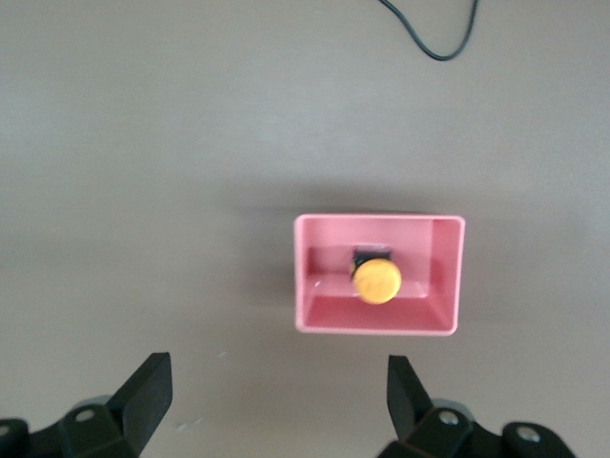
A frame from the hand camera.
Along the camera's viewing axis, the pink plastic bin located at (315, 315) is 37 cm out.
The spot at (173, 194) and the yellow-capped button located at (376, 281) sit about 23 cm from each other.
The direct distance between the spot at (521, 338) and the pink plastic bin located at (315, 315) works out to 23 cm.
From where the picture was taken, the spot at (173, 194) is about 40 cm away.
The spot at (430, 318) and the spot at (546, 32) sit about 29 cm from each other.
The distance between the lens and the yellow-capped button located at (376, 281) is 31 cm.
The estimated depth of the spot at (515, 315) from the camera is 40 cm.
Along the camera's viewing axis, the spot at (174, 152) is 39 cm out.
